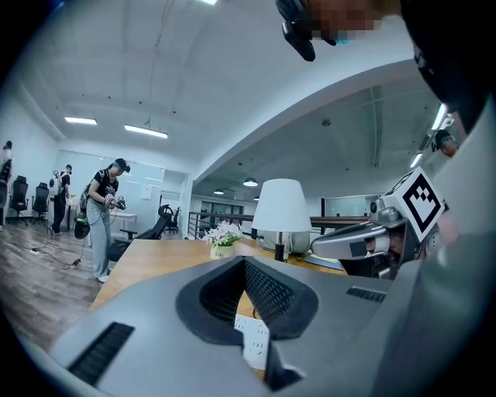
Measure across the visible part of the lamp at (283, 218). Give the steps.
True size ≈ 18.0 cm
Opposite edges: (252, 226), (308, 212)
Size in the image = √((308 - 252)² + (226 - 212)²) = 58 px
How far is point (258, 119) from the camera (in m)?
1.468
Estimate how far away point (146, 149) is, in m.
2.870
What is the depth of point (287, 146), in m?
3.158
